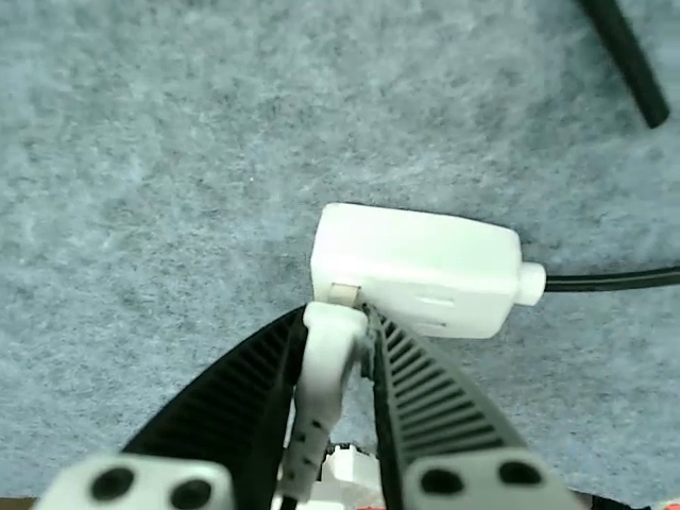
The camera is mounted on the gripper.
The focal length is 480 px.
The camera is separated from pixel (495, 415) by 9 cm.
The camera is separated from pixel (32, 250) by 13 cm.
The camera is separated from pixel (111, 471) by 7 cm.
The camera is separated from pixel (252, 359) by 11 cm.
The camera is separated from pixel (284, 356) by 11 cm.
The camera is separated from pixel (23, 374) by 20 cm.
The camera sees pixel (434, 471) at a depth of 7 cm.
